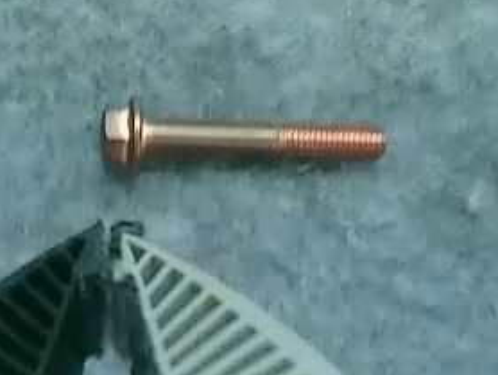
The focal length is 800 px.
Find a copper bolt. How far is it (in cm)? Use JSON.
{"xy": [137, 140], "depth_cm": 20.2}
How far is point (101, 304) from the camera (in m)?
0.125
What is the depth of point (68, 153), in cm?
21.6
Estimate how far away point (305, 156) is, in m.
0.214
